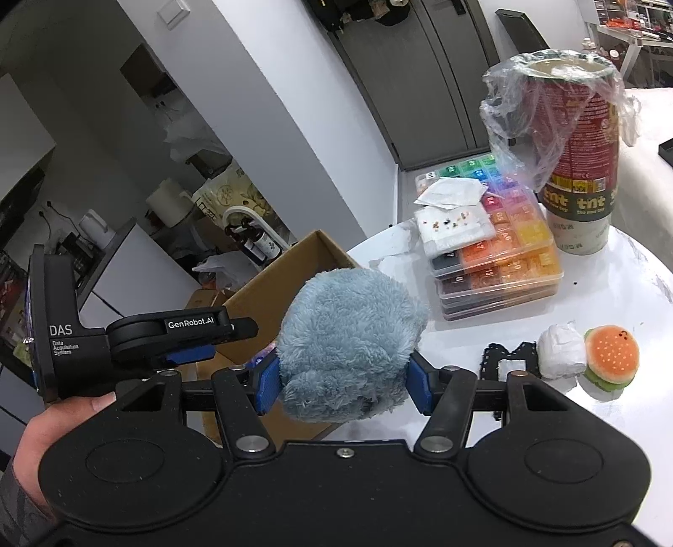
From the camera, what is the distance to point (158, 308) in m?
1.516

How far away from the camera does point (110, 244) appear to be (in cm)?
142.1

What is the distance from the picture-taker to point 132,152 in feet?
5.659

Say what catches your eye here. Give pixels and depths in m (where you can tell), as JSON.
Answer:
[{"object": "burger plush", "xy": [612, 358]}, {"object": "white table", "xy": [609, 269], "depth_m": 0.251}, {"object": "open cardboard box", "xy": [269, 294], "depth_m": 0.365}, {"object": "fluffy blue plush toy", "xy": [348, 336], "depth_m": 0.122}]

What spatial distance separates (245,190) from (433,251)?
88.9cm

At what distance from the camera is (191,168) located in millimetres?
1837

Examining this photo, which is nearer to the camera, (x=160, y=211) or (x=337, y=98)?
(x=337, y=98)

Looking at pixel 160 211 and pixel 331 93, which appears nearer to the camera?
pixel 331 93

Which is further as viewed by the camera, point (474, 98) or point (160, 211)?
point (160, 211)

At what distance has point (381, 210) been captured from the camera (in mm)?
1351

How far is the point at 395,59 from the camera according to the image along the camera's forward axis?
134.3cm

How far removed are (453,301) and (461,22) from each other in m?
1.596

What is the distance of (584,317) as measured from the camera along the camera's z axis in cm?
24.1

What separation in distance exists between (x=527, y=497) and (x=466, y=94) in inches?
72.45

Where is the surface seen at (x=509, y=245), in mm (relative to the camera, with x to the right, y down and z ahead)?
(157, -31, 271)

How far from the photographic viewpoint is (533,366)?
0.229 metres

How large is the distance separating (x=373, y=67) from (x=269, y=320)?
61.90 inches

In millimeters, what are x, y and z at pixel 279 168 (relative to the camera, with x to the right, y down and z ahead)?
(-205, -339, 921)
